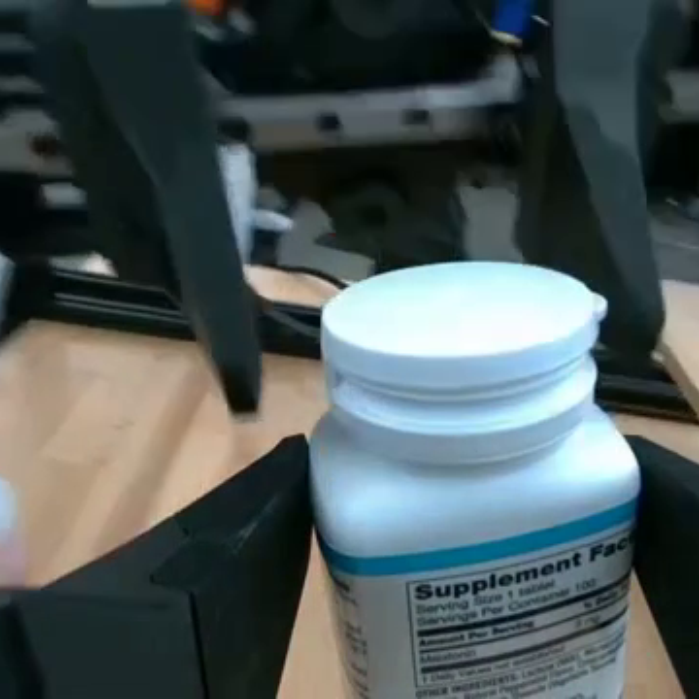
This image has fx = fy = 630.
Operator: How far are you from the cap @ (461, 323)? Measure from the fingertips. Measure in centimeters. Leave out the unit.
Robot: 3.4
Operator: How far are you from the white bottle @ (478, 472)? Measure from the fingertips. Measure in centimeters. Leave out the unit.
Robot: 2.9
